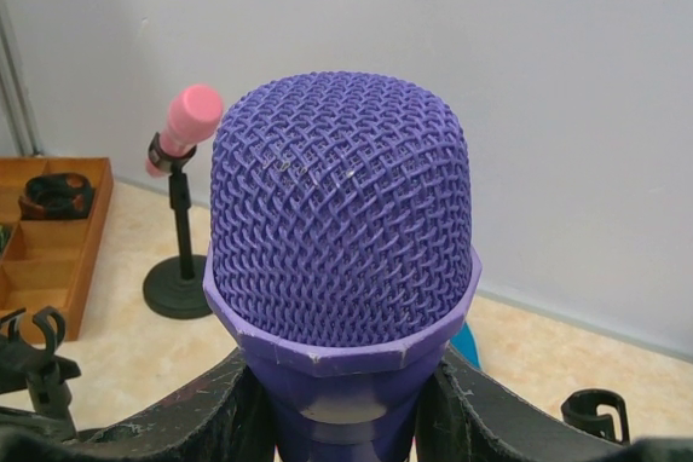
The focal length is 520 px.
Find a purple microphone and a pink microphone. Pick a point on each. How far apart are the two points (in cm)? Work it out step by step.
Purple microphone: pixel (339, 278), depth ≈ 8.0 cm
Pink microphone: pixel (197, 107), depth ≈ 45.4 cm
Gap in the image plane ≈ 19.5 cm
Depth gap = 45.4 − 8.0 = 37.4 cm
Total distance = √(gap in the image plane² + depth gap²) = √(19.5² + 37.4²) = 42.2 cm
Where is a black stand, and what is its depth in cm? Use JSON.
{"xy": [172, 286], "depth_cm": 65.8}
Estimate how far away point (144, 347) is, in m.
0.597
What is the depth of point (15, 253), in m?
0.647
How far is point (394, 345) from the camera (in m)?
0.082
